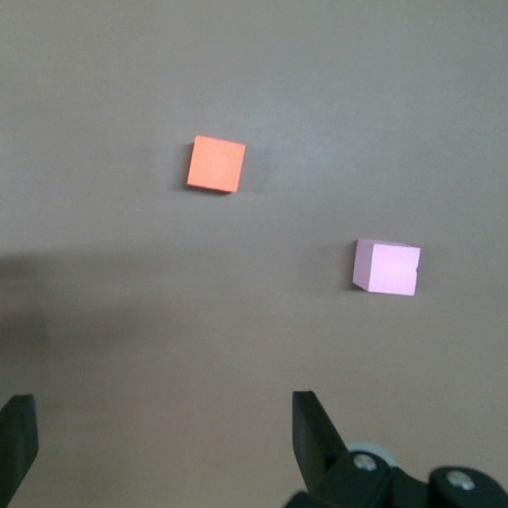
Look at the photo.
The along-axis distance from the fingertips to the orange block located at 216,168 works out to 38.5 centimetres.
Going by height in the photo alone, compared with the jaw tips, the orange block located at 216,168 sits higher.
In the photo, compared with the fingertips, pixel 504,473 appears lower.
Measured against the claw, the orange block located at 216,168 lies right.
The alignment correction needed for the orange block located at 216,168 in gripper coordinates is 4.1 centimetres to the right and 10.4 centimetres up.
